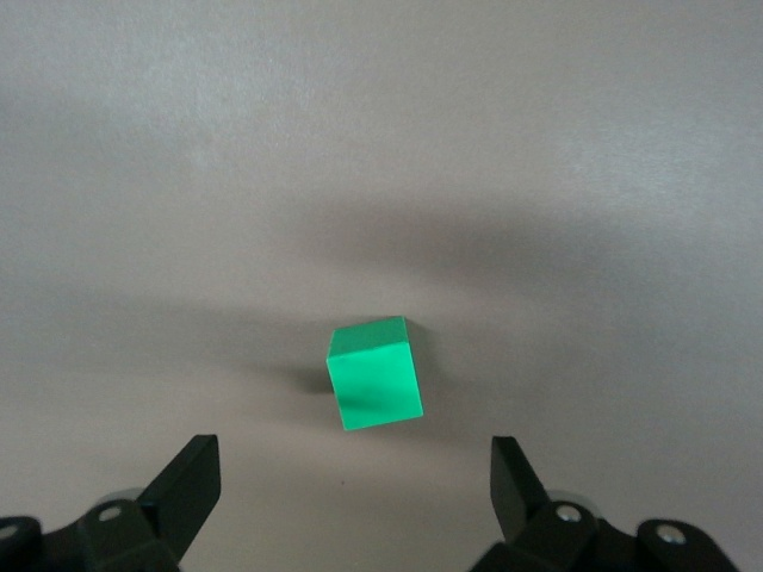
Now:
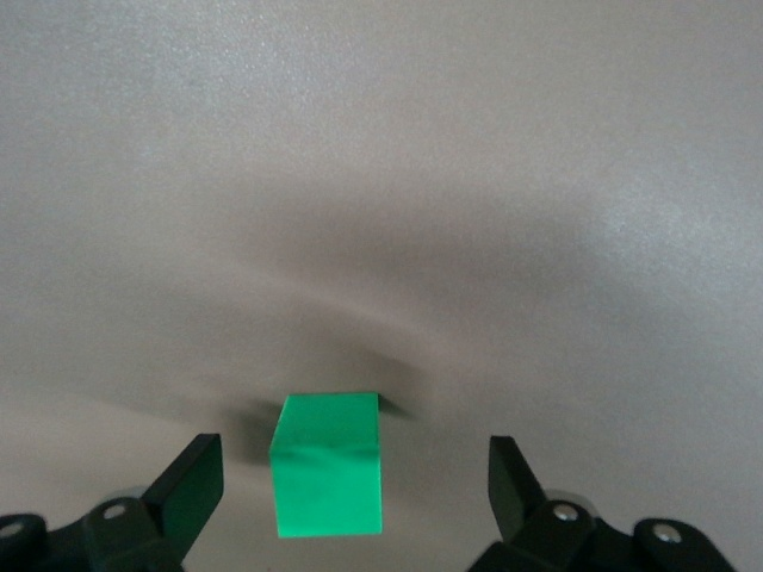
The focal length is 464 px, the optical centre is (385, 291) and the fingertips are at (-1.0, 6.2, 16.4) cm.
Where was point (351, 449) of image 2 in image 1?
[388, 350]
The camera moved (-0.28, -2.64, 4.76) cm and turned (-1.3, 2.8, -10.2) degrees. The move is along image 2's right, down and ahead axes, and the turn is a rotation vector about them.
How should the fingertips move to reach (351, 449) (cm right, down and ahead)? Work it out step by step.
Same point in image 1: (388, 350)
Lens distortion: small
With the camera's turn undone = (388, 350) rotated by (1.3, -2.8, 10.2) degrees = (356, 337)
Disparity in y = 337 - 449 = -112 px
Pixels from centre = 337 - 291 = 46 px
Depth = (focal length * move down - pixels from centre * move ahead) / disparity = (464 * (-2.64) - 46 * 4.76) / (-112) = (-1224.96 - 218.96) / (-112) = -1443.92 / (-112) = 12.9 cm
Right of the camera = (x - centre x) * depth / focal length = (351 - 385) * 12.9 / 464 = -0.9 cm
Down from the camera = (y - centre y) * depth / focal length = (449 - 291) * 12.9 / 464 = 4.4 cm
From the fingertips = (right, down, depth) - fingertips = (-0.9, 4.4, 12.9) - (-1.0, 6.2, 16.4) = (0.1, -1.8, -3.5) cm
Would closing now pinch that exact spot? no
